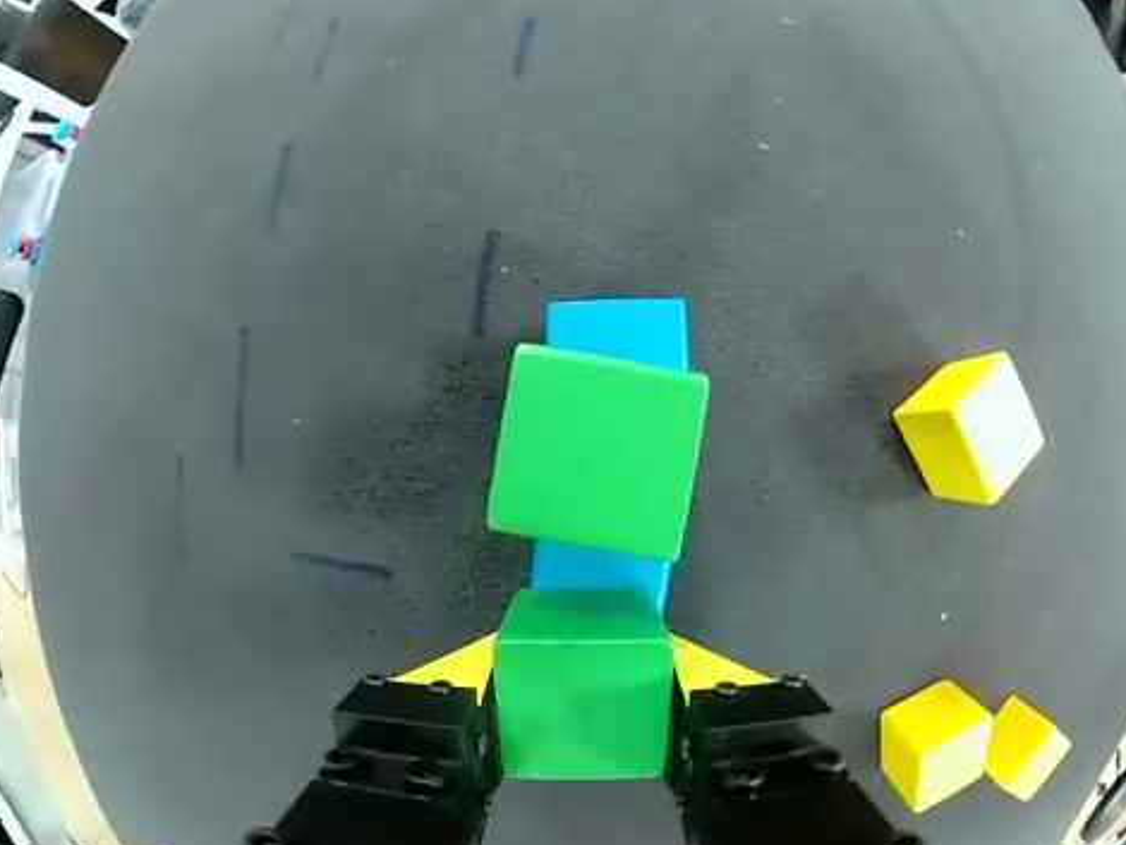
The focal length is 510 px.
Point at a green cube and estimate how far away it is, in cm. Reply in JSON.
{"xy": [597, 451], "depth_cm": 7.5}
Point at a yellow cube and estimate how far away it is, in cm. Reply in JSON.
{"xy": [971, 427], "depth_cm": 9.9}
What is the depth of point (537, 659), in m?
0.08
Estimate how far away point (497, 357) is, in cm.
13.5
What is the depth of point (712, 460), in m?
0.13
